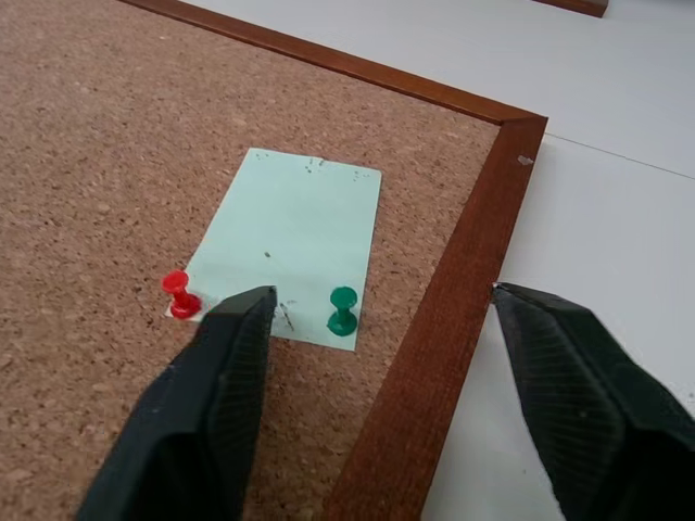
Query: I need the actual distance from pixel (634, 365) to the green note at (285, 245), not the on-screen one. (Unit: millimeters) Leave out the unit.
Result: 92
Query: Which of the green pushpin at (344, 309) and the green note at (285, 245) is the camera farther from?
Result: green note
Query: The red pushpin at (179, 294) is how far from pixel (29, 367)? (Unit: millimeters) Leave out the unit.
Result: 37
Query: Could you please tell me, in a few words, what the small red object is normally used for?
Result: Pinning paper to a board
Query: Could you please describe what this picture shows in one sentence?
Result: A black gripper is above a wood-framed cork board on a white surface, with a pale green note on the board and a red and a green pushpin at the note's lower corners.
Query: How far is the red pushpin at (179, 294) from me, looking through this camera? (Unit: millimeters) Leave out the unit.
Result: 106
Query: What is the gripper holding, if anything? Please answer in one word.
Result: Nothing
